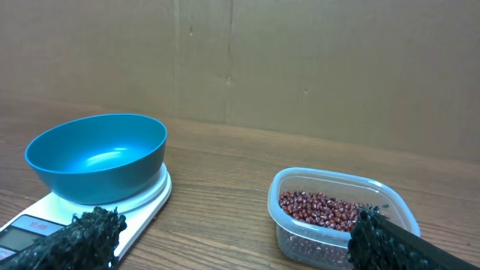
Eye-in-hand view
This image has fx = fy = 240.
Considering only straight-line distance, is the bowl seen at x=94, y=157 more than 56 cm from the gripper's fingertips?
no
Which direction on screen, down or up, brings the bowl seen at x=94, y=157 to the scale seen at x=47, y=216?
down
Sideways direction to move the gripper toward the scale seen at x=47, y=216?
left
